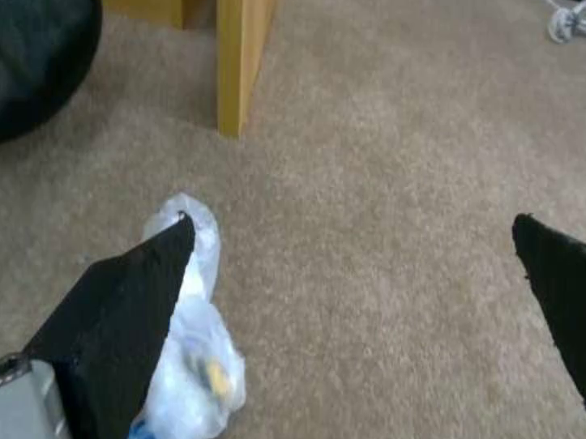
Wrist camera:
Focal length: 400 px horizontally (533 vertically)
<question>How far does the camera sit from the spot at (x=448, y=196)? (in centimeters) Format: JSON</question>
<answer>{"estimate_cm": 43.4}</answer>
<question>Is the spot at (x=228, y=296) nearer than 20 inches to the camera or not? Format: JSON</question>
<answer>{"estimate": true}</answer>
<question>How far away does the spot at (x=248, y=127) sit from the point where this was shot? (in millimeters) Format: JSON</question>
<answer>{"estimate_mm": 454}</answer>
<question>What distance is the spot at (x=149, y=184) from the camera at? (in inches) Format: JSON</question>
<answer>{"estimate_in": 15.1}</answer>
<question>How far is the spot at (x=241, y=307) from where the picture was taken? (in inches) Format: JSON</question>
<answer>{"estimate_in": 12.6}</answer>
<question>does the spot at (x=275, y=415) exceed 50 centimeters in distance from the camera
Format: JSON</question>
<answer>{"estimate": false}</answer>
